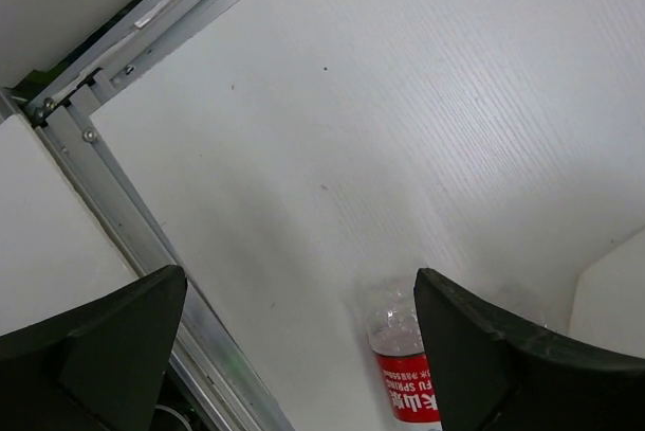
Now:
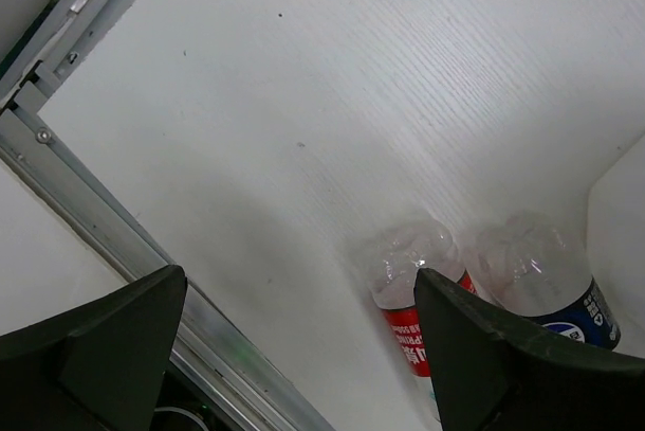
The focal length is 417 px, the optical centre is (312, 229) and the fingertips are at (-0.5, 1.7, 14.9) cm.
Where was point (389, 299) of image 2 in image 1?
[385, 344]
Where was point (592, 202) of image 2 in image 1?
[580, 290]
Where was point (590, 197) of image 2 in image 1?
[579, 284]
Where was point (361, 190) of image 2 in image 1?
[372, 238]
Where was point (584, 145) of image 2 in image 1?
[581, 233]
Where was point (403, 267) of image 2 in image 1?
[403, 318]
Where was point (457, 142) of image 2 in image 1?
[466, 210]
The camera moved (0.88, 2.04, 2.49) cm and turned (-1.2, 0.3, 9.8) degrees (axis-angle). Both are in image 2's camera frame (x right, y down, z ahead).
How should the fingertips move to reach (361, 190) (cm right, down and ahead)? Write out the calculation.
In image 1: (372, 238)
Lens distortion: small
Corrected for the turn = (372, 238) rotated by (1.2, -0.3, -9.8) degrees = (370, 219)
Disparity in y = 219 - 190 = 29 px
Pixels from centre = 219 - 229 = -10 px
Depth = (focal length · move down - pixels from centre · move ahead) / disparity = (417 · 2.04 - (-10) · 2.49) / 29 = (850.68 - (-24.9)) / 29 = 875.58 / 29 = 30.2 cm
Right of the camera = (x - centre x) · depth / focal length = (361 - 312) · 30.2 / 417 = 3.5 cm
Down from the camera = (y - centre y) · depth / focal length = (190 - 229) · 30.2 / 417 = -2.8 cm
From the fingertips = (right, down, depth) - fingertips = (3.5, -2.8, 30.2) - (-0.5, 1.7, 14.9) = (4.0, -4.5, 15.3) cm
Would the fingertips close on that exact spot? no
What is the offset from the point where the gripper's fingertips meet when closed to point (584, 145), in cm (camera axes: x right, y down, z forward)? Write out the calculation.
In image 1: (581, 233)
Lens distortion: small
Corrected for the turn = (581, 233) rotated by (1.2, -0.3, -9.8) degrees = (574, 179)
Disparity in y = 179 - 145 = 34 px
Pixels from centre = 179 - 229 = -50 px
Depth = (focal length · move down - pixels from centre · move ahead) / disparity = (417 · 2.04 - (-50) · 2.49) / 34 = (850.68 - (-124.5)) / 34 = 975.18 / 34 = 28.7 cm
Right of the camera ≈ 19.0 cm
Down from the camera ≈ -5.9 cm
From the fingertips = (right, down, depth) - fingertips = (19.0, -5.9, 28.7) - (-0.5, 1.7, 14.9) = (19.5, -7.6, 13.8) cm
Would the fingertips close on that exact spot? no
